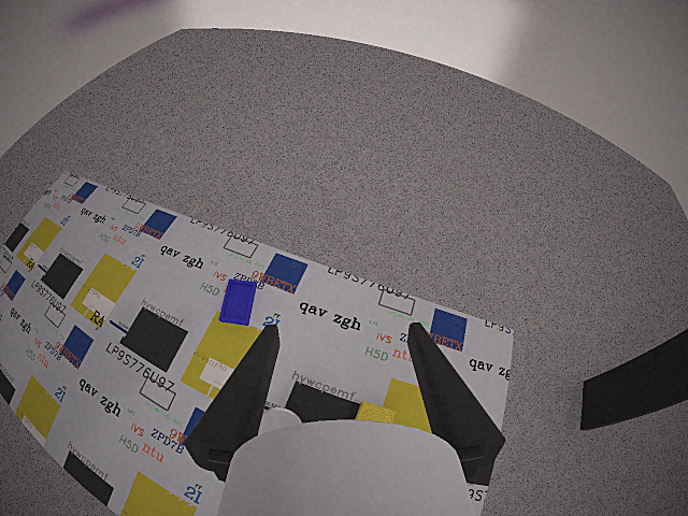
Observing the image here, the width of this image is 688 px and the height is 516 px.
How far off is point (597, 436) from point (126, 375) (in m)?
2.157

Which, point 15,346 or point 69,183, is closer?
point 15,346

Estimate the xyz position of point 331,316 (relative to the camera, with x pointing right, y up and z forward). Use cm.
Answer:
(-2.5, -11.7, 62.3)

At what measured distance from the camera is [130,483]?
381 mm

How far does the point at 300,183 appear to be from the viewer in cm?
198.1

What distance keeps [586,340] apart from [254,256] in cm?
199.1

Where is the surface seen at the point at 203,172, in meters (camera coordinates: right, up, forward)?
(-0.968, 0.590, 1.972)

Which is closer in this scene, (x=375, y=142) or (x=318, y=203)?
(x=318, y=203)

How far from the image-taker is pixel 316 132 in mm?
2317

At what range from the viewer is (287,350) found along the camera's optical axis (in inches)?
22.60

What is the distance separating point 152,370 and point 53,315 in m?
0.343

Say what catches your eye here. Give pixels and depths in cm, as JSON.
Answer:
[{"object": "tray", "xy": [238, 302], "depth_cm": 61.4}]

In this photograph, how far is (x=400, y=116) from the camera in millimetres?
2592

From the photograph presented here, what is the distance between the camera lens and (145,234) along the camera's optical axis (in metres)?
0.684

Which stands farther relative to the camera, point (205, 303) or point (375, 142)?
point (375, 142)

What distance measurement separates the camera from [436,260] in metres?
1.744

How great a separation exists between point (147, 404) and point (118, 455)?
5.05 inches

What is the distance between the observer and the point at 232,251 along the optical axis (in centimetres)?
68.5
